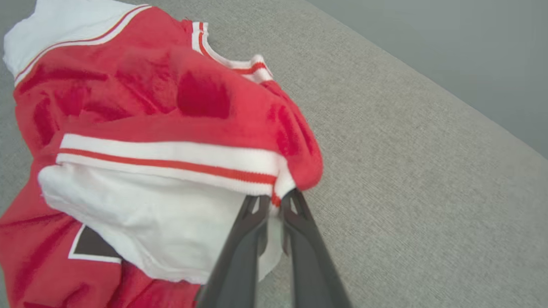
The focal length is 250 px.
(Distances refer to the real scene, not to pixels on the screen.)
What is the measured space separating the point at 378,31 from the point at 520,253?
1.447 ft

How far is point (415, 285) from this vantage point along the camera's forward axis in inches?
7.71

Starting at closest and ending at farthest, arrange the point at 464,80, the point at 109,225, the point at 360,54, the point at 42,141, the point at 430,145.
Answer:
1. the point at 109,225
2. the point at 42,141
3. the point at 430,145
4. the point at 360,54
5. the point at 464,80

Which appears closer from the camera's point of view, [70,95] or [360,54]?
[70,95]

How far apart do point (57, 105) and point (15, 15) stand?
0.580 ft

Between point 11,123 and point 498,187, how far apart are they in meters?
0.468

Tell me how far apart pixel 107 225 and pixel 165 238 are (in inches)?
1.49

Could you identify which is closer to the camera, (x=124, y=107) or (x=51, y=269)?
(x=51, y=269)

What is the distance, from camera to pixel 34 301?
0.136 meters

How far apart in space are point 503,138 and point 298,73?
0.228 m

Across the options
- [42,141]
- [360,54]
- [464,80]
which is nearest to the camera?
[42,141]

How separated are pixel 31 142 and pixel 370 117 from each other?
11.69 inches

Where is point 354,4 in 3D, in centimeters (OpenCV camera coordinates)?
(15.7, -29.3, 49.1)

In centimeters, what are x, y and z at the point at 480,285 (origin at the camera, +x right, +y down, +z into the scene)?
(16.9, 10.8, 20.1)

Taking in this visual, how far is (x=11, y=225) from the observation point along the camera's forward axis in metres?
0.150

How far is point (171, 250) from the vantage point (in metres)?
0.132

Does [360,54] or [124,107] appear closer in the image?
[124,107]

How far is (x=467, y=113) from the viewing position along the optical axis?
0.893ft

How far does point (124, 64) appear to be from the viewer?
0.199 meters

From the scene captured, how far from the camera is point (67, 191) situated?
12.4cm

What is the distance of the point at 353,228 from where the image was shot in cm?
20.6

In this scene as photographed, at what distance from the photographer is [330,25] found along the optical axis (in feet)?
0.971

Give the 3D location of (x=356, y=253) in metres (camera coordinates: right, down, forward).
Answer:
(0.066, 0.080, 0.200)
